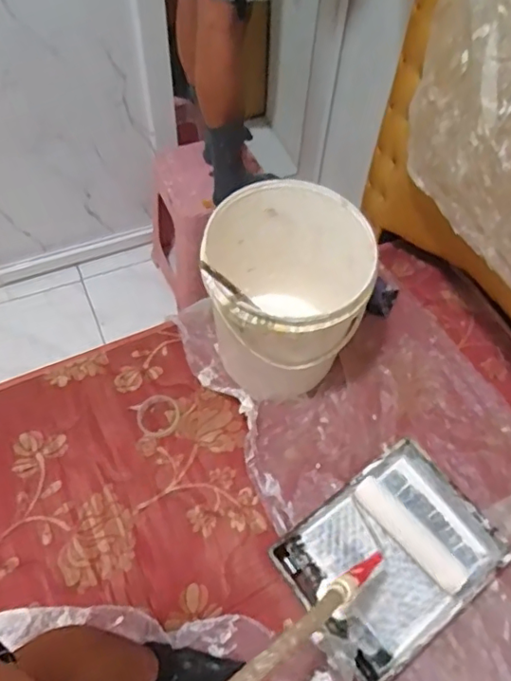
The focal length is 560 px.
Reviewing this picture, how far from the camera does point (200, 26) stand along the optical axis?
1.133 m

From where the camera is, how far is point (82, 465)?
43.61 inches

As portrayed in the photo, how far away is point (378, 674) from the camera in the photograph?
905 millimetres

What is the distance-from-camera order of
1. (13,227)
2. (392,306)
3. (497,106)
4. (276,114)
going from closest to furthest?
1. (497,106)
2. (392,306)
3. (13,227)
4. (276,114)

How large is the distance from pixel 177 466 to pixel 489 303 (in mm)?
828

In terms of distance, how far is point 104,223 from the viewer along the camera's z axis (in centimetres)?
177.7

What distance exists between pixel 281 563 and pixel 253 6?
3.449 feet

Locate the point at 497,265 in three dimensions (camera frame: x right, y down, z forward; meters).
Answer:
(0.405, -0.126, 0.912)

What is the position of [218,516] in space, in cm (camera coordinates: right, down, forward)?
(-6.8, 33.3, 107.5)

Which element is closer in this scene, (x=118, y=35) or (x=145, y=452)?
(x=145, y=452)

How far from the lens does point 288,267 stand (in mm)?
1201

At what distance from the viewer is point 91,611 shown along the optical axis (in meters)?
0.984

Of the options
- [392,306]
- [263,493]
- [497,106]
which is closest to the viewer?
[497,106]

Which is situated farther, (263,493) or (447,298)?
(447,298)

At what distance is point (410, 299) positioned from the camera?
51.34 inches

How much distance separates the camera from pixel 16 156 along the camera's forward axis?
5.023 feet

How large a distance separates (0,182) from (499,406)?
1407 millimetres

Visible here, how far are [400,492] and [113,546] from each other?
55.0 cm

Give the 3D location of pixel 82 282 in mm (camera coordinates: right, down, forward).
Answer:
(-544, -185, 1797)

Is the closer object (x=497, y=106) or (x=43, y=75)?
(x=497, y=106)

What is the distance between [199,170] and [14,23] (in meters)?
0.513

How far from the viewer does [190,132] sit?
173.0cm

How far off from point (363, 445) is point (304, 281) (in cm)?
37.3
